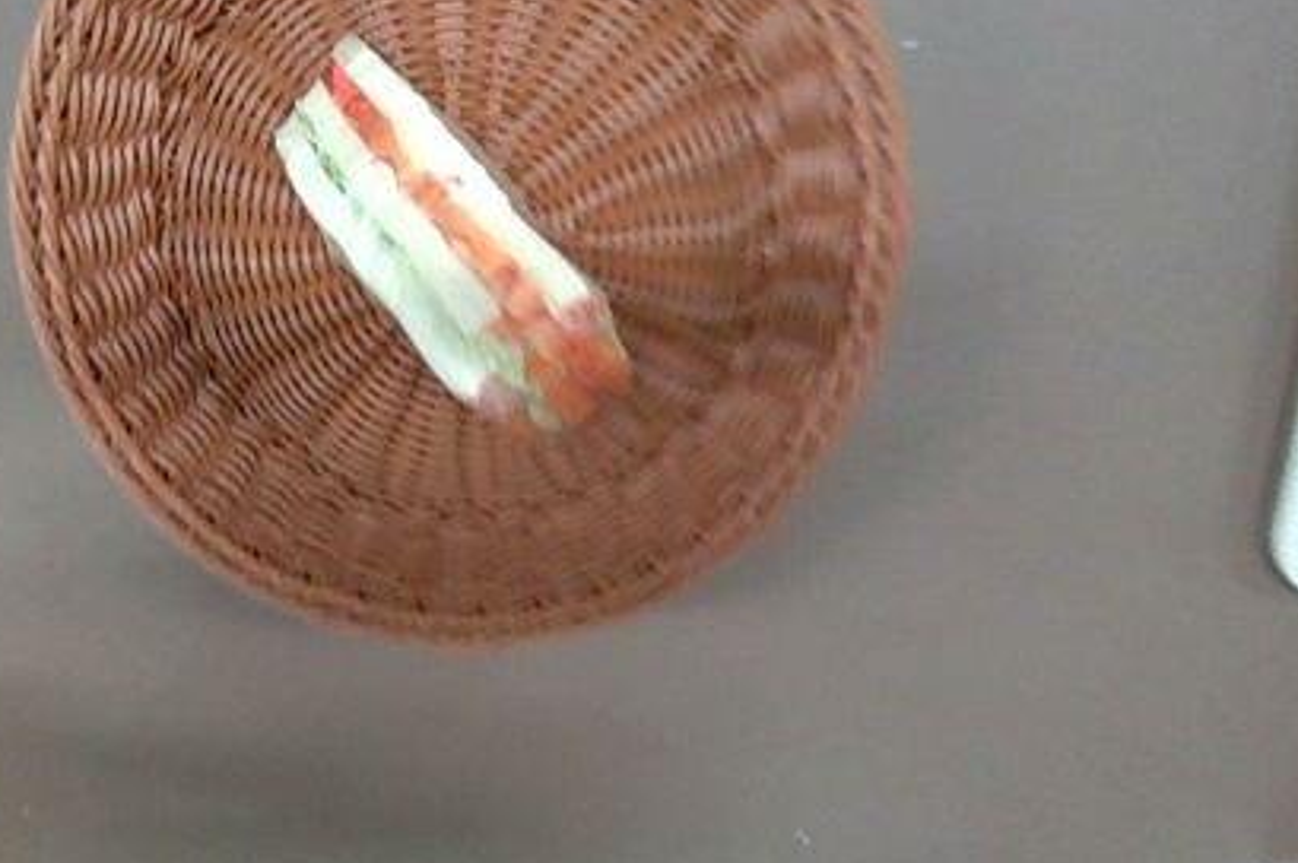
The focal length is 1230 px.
[INFO] width of the sandwich at (449, 239): 0.052 m
[INFO] farther item, the sandwich at (449, 239) vs the basket at (131, 398): the basket
